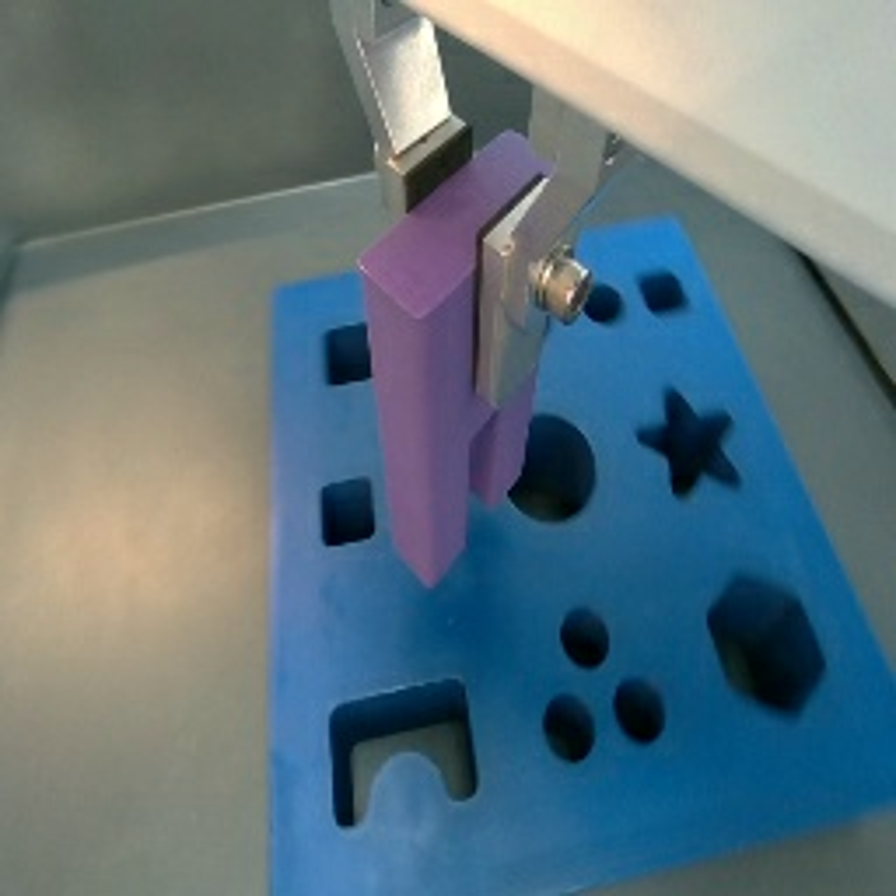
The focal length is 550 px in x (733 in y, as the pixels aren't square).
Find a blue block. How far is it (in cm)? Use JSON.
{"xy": [656, 656], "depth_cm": 20.4}
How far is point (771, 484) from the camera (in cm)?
23.2
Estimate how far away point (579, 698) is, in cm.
19.8
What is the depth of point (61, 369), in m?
0.337
